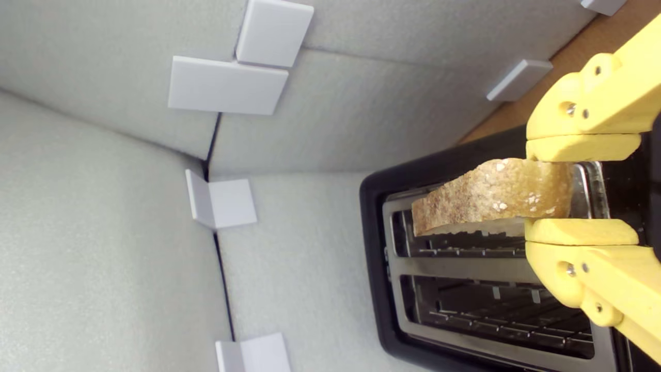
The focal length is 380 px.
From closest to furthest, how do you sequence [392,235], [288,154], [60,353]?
[60,353], [392,235], [288,154]

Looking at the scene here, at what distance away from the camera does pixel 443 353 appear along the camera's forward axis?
42.4cm

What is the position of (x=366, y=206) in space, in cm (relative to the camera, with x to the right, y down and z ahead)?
(6.7, 1.3, 53.9)

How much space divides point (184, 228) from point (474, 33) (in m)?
0.446

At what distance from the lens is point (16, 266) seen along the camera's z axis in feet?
0.976

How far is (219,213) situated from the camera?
57.6 centimetres

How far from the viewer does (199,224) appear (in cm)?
52.5

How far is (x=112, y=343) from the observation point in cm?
32.9

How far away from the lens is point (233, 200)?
23.45 inches

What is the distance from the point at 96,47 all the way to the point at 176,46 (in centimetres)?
7.2

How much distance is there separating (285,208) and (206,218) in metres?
0.136

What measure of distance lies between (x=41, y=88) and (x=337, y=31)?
313mm

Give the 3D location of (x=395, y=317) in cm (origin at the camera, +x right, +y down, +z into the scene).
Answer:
(9.9, 15.6, 49.6)

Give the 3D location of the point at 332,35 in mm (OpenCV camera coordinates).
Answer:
(14, -181, 430)

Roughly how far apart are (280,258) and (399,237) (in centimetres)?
19.3

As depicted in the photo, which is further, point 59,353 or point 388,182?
point 388,182

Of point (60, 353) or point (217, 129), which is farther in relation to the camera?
point (217, 129)

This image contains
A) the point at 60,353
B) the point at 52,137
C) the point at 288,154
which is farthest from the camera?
the point at 288,154

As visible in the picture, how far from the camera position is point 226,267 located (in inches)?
21.49

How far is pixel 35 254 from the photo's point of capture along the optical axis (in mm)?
315

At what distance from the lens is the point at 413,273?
18.09 inches

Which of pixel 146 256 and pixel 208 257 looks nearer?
pixel 146 256

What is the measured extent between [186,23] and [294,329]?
401 millimetres
